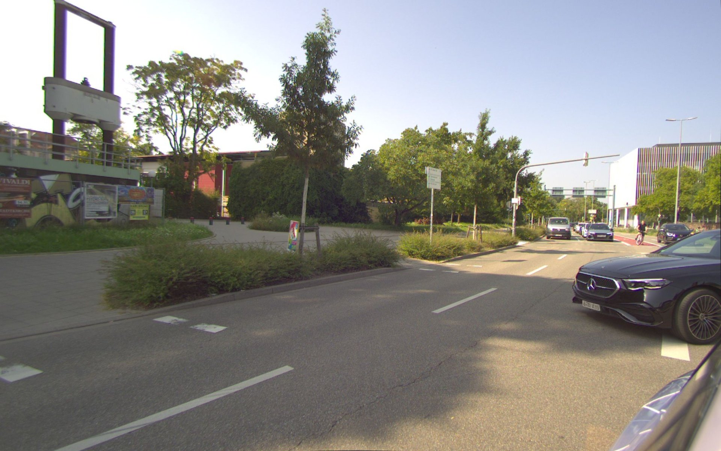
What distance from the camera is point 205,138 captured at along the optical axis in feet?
136

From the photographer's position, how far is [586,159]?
24345mm

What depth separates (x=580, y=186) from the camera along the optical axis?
65665 millimetres

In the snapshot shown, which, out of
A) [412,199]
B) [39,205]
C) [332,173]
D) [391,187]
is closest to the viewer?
[39,205]

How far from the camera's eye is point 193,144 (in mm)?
38652

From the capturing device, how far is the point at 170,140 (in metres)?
39.7

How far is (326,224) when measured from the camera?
32.0 meters

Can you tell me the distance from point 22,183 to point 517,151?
8054 cm

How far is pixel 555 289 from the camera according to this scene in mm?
8277

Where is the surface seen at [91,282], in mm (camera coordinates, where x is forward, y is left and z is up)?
(7173, 5092, -1129)

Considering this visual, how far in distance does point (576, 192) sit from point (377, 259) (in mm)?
67582

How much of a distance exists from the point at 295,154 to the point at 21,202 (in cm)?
932

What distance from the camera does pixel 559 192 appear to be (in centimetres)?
6694

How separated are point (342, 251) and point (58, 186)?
36.3ft

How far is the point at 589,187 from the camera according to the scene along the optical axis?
65.0 meters

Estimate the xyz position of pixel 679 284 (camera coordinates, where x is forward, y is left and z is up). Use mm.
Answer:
(4658, -4051, -762)

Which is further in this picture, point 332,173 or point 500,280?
point 332,173

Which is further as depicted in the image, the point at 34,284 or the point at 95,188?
the point at 95,188

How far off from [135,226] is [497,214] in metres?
67.6

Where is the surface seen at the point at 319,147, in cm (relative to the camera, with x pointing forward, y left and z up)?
(887, 86, 170)

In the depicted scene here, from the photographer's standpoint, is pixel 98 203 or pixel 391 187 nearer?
pixel 98 203

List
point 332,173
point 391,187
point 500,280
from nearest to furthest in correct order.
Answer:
point 500,280, point 391,187, point 332,173

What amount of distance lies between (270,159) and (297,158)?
1.11 m
